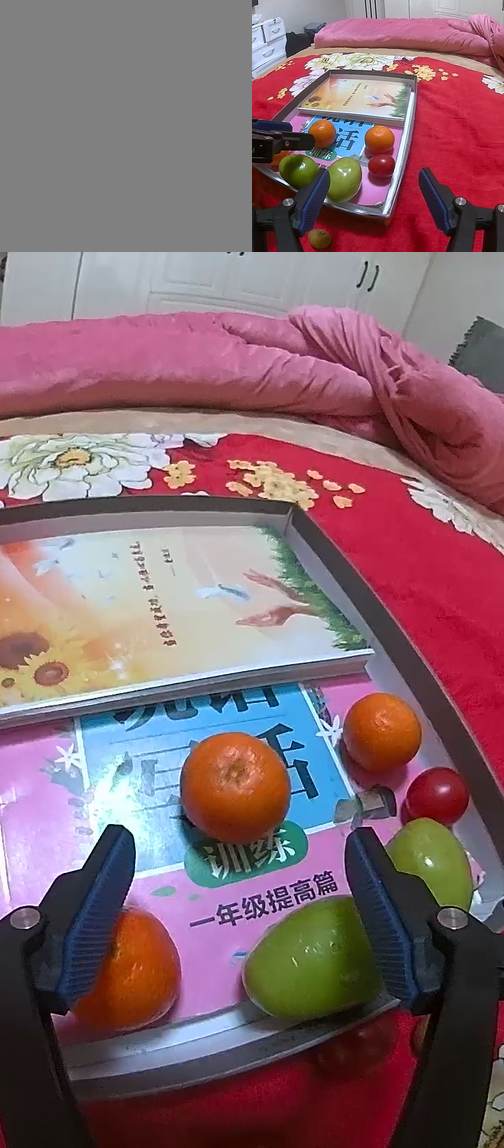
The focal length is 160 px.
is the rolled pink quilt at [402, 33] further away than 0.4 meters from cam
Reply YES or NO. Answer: YES.
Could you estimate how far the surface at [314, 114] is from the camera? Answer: About 0.274 meters.
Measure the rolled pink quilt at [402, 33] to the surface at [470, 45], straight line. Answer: About 0.318 meters.
